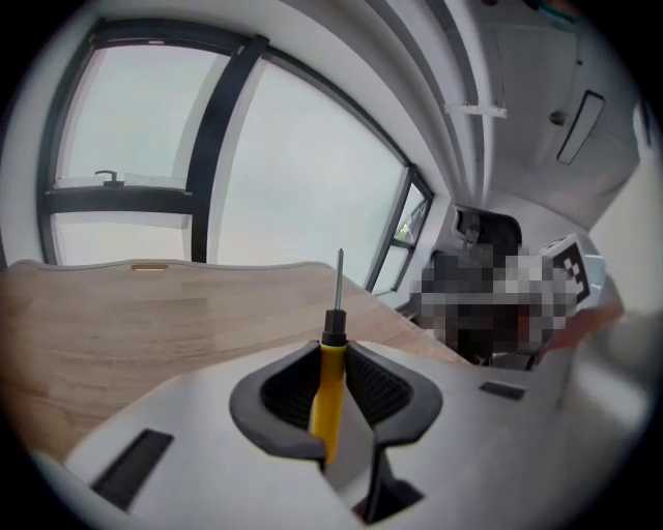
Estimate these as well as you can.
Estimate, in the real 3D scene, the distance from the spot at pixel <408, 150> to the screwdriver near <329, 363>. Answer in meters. Straight line: 1.739 m.
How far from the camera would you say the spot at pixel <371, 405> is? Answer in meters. Depth: 0.068 m.
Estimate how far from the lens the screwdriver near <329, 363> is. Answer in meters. I'd estimate 0.098 m.
